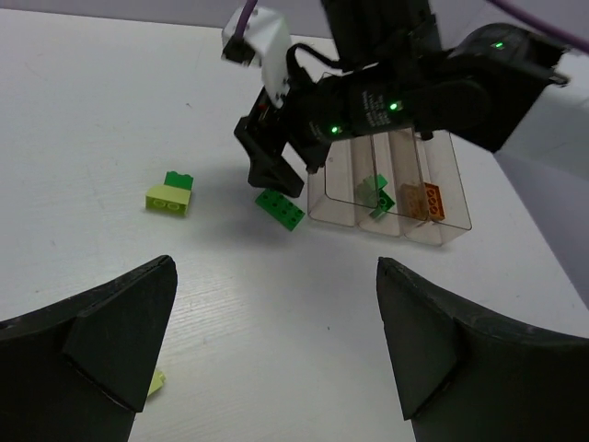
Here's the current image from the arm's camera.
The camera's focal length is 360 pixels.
Operator: Right or left: which direction should I push the dark green square lego at pixel (175, 180) to close its gap with the photo's centre line?
Robot: right
Operator: If you stood behind the camera looking the way it points, which hand would be on the side of the yellow-green lego at pixel (162, 198): left or right?
Robot: left
Operator: If the gripper's shell got scuffed by the dark green square lego at pixel (175, 180), which side, right or left in the camera's view, would the scuff most likely be on?
Robot: left
